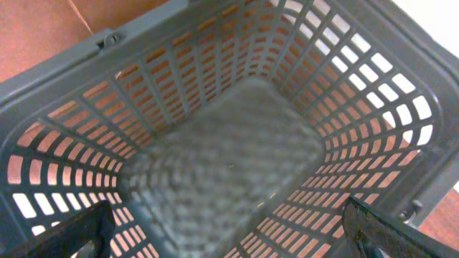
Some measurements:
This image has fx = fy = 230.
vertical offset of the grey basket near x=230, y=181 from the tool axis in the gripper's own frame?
down by 8.0 inches
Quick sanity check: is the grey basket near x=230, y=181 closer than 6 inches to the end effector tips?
no
